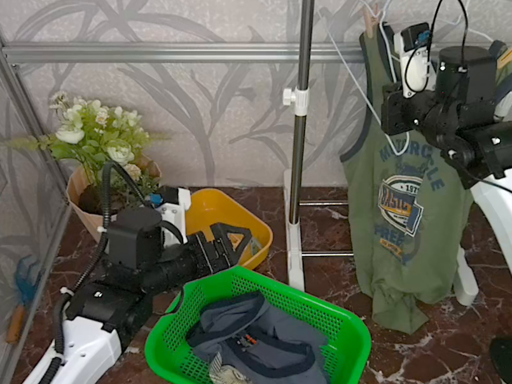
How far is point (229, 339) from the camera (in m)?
0.873
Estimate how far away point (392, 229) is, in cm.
98.7
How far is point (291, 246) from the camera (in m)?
1.066
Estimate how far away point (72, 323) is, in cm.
52.6
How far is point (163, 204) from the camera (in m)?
0.687
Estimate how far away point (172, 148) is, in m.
1.169
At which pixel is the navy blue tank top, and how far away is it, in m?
(273, 362), 0.814 m
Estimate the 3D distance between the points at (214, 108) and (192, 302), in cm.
45.6
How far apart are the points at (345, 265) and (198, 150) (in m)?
0.466
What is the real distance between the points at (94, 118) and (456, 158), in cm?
66.9
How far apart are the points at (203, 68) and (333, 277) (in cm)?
54.2
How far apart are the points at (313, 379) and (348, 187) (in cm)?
46.6
